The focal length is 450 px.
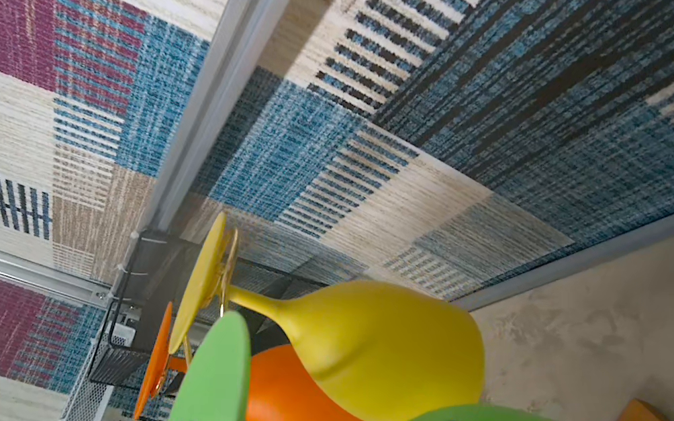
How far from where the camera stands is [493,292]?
0.553m

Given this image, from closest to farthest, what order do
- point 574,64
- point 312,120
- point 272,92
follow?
point 574,64
point 272,92
point 312,120

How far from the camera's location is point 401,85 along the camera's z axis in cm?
35.4

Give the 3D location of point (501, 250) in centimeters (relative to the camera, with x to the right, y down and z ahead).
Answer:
(18.0, 4.0, 51.4)

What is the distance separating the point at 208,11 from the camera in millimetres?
314

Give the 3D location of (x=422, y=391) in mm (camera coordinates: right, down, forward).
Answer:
(46, 92, 254)

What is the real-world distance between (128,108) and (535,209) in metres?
0.395

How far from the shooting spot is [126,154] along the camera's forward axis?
1.530 feet

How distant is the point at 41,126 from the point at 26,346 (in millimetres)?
482

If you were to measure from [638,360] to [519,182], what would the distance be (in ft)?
0.525

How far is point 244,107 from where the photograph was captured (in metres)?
0.393

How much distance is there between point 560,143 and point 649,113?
0.200 feet

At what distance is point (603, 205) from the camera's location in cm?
42.8

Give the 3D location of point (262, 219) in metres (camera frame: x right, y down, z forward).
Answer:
(-0.092, 0.009, 0.550)

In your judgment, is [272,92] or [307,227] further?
[307,227]

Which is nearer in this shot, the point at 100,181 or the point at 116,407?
the point at 100,181

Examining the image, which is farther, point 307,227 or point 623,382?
point 307,227

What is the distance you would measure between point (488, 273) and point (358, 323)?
1.146ft

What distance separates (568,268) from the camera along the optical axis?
1.571 ft

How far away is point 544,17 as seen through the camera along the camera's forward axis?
293 mm

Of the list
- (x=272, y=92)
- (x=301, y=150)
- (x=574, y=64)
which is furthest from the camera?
(x=301, y=150)

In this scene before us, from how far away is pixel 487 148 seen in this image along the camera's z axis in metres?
0.395

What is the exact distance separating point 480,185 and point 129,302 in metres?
0.588
